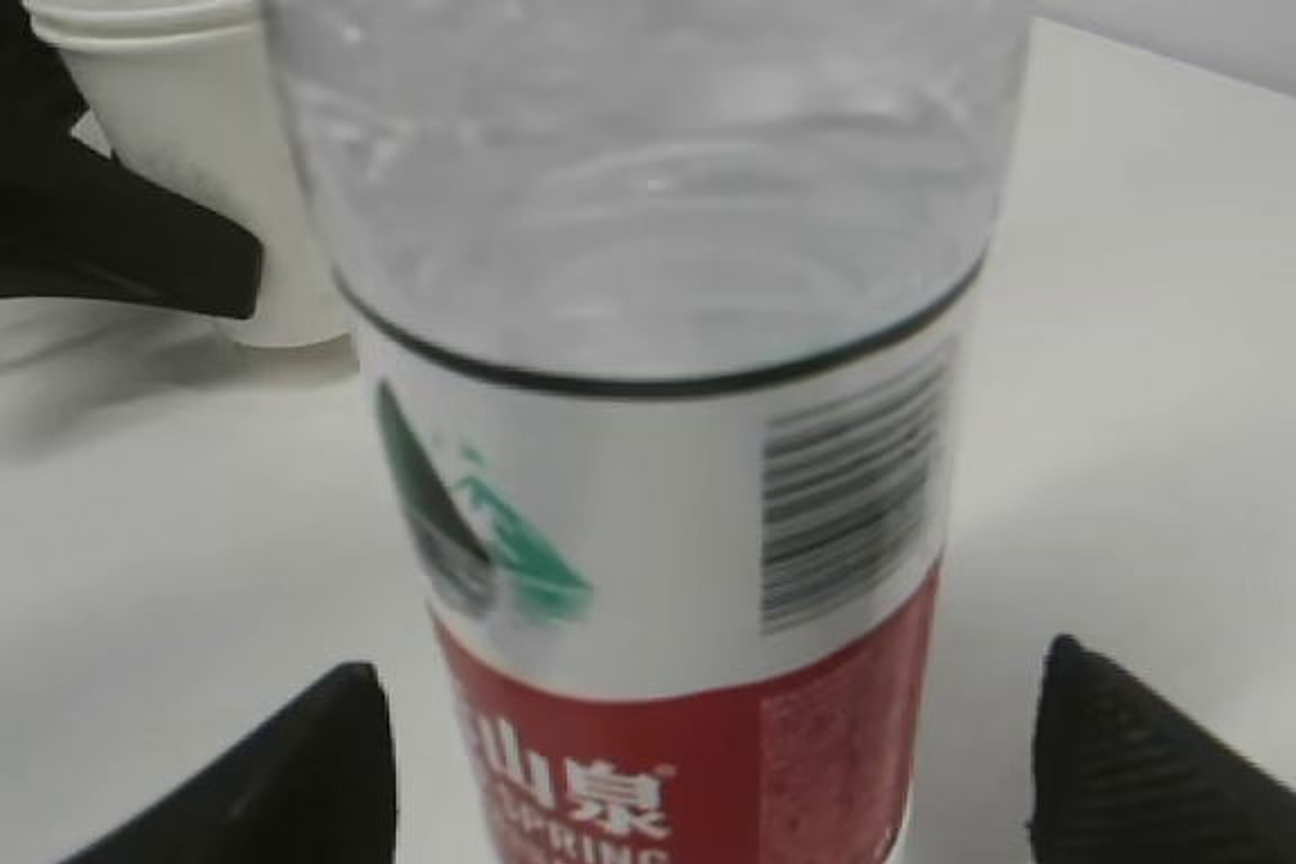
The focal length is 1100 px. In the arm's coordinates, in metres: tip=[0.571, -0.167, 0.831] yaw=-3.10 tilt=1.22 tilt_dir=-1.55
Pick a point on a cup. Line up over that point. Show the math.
Cup: at (205, 178)
Spot straight below the gripper: (714, 731)
Error right in the image ≈ -0.118 m
Error up in the image ≈ 0.181 m
Image right, in the arm's axes = (cos(yaw), sin(yaw)) = (cos(-3.10), sin(-3.10)) = (-0.999, -0.042)
Image up, in the arm's axes = (-sin(yaw), cos(yaw)) = (0.042, -0.999)
Move = error right · image right + error up · image up = -0.118 · (-0.999, -0.042) + 0.181 · (0.042, -0.999) = (0.125, -0.176) m
Goal = tip + move = (0.571, -0.167) + (0.125, -0.176) = (0.696, -0.343) m
Distance to move = √(0.125² + (-0.176)²) = 0.216 m
Lined up already (within 0.02 m)? 0.216 ≥ 0.02, so no
